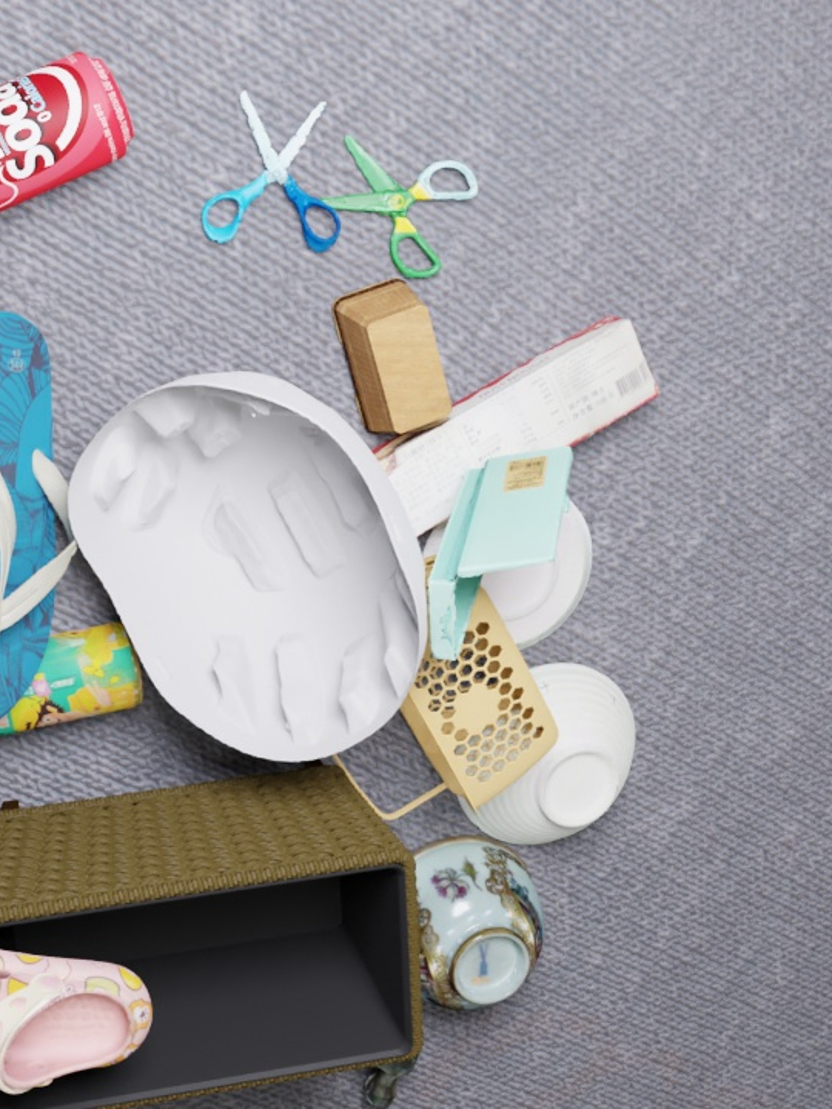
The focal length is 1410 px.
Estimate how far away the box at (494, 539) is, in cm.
102.6
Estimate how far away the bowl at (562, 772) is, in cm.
123.1
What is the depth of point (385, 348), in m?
1.048
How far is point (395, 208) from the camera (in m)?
1.059
